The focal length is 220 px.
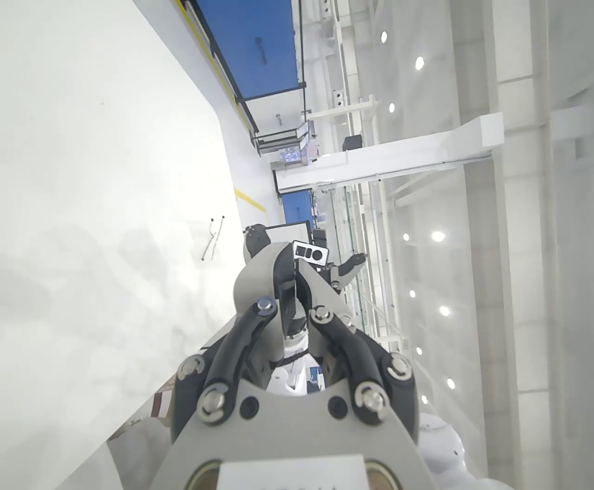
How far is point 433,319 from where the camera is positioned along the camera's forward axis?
3.402m

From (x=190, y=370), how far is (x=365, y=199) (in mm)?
4898

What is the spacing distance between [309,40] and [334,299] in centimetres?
522.0

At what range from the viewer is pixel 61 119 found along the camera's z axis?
0.200 meters

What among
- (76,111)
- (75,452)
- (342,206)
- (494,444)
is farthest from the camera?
(342,206)

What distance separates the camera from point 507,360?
85.44 inches

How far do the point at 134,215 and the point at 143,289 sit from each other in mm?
98

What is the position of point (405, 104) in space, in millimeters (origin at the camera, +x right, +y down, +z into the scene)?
(1703, -2289, 3114)

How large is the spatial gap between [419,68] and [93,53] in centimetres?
384.2

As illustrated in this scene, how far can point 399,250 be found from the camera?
408.2 centimetres

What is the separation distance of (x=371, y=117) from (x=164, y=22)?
11.850 ft

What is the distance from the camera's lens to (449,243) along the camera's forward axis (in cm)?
286.7

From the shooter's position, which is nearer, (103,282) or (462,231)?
(103,282)

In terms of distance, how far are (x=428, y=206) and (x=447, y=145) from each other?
102.1cm

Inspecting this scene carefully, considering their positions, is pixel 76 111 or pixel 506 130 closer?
pixel 76 111

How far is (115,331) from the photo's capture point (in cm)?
22.7

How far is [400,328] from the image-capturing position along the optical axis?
442.5cm

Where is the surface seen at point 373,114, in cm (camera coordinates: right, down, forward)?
(146.8, -254.7, 375.9)

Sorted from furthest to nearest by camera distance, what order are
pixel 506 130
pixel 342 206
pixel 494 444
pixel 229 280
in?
pixel 342 206
pixel 494 444
pixel 506 130
pixel 229 280

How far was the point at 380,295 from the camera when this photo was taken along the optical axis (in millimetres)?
4690

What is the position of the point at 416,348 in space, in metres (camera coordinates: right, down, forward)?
(2.348, 1.694, 3.983)

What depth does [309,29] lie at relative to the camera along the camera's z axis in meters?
3.559
